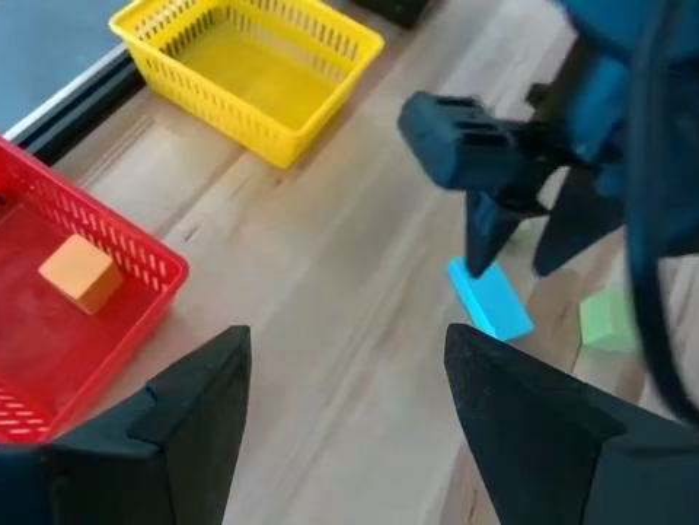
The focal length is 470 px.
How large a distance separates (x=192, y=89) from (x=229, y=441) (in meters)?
0.282

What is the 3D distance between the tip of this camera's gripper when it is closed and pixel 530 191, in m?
0.159

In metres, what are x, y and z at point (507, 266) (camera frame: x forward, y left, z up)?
(0.341, -0.110, -0.003)

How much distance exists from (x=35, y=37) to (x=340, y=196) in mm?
1557

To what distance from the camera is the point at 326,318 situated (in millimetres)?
297

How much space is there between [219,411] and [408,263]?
257 mm

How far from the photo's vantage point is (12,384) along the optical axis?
0.798ft

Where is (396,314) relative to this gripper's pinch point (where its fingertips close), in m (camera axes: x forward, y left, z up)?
(0.198, -0.029, -0.013)

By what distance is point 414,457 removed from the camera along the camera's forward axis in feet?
0.891

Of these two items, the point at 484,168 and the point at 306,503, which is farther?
the point at 306,503

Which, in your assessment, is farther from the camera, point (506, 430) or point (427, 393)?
point (427, 393)

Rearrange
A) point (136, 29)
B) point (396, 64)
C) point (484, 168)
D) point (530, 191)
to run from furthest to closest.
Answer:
point (396, 64) > point (136, 29) > point (530, 191) > point (484, 168)

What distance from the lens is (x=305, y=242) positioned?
1.041 ft

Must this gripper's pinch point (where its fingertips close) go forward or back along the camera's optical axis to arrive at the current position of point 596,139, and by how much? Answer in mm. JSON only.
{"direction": "forward", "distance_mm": 93}

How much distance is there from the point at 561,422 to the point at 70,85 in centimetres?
38.3

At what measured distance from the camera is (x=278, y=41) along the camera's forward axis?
0.376m

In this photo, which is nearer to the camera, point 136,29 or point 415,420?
point 415,420

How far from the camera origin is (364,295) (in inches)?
12.18

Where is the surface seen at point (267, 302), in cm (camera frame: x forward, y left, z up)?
(29.4, 5.2, -2.5)

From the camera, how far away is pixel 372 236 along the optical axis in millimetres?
329

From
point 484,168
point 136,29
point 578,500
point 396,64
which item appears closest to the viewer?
point 578,500

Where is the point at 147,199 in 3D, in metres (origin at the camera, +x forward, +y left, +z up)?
(0.309, 0.137, 0.043)

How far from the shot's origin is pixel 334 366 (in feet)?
0.934

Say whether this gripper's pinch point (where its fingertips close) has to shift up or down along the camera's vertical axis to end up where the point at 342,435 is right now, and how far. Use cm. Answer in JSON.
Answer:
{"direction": "down", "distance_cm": 7.9}

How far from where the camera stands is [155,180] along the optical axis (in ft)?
1.039

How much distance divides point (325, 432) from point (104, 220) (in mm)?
170

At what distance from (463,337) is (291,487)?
0.193 meters
